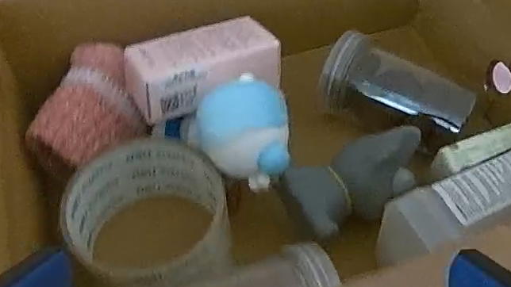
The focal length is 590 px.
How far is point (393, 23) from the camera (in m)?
0.424
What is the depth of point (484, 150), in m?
0.288
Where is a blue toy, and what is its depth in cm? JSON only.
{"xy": [243, 133], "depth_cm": 28.0}
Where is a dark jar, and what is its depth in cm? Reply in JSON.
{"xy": [394, 89], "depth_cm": 33.3}
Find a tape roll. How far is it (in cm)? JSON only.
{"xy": [144, 208], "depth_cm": 33.0}
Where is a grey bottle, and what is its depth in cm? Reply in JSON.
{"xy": [466, 208], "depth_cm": 24.7}
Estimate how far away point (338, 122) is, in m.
0.368
